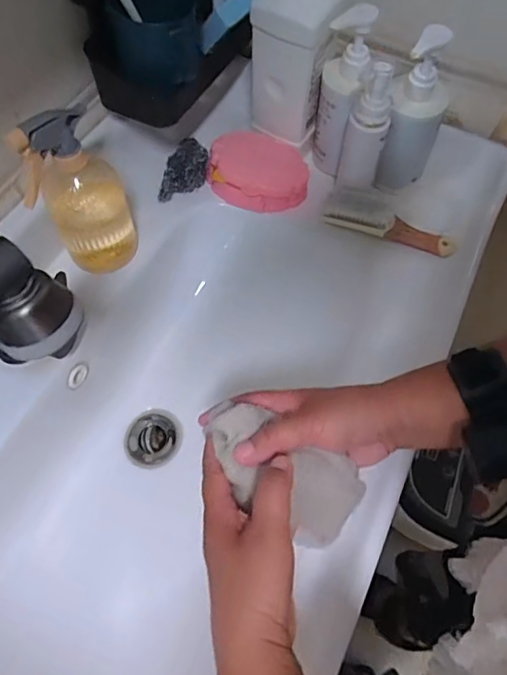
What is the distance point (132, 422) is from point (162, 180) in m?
0.298

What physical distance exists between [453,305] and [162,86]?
410 millimetres

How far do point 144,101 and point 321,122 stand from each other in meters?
0.210

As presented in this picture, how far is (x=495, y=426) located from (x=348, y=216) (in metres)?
0.333

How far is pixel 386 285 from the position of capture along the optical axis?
24.79 inches

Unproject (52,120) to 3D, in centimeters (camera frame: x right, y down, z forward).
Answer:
(-17.6, -19.1, 44.1)

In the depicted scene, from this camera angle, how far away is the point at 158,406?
64.7 centimetres

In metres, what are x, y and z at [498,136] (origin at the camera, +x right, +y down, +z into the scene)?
(0.310, -0.254, 0.632)

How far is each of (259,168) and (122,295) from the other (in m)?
0.223

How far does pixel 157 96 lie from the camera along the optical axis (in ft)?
1.714

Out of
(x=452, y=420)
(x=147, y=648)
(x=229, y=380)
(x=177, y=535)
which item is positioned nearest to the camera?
(x=452, y=420)

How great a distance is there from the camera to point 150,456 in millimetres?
632

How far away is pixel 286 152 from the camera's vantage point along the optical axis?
23.94 inches

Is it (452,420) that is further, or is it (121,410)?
(121,410)

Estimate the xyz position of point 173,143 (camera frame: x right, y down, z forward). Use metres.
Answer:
(-0.103, -0.251, 0.649)

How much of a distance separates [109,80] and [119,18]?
64mm

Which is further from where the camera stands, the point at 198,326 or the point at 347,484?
the point at 198,326

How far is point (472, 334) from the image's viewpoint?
0.680 m

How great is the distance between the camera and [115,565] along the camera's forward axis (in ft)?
1.833

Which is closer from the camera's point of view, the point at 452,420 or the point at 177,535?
the point at 452,420

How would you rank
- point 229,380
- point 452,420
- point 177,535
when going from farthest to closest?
1. point 229,380
2. point 177,535
3. point 452,420

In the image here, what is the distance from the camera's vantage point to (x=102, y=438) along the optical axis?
0.617 m

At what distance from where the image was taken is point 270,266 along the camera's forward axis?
0.633 meters
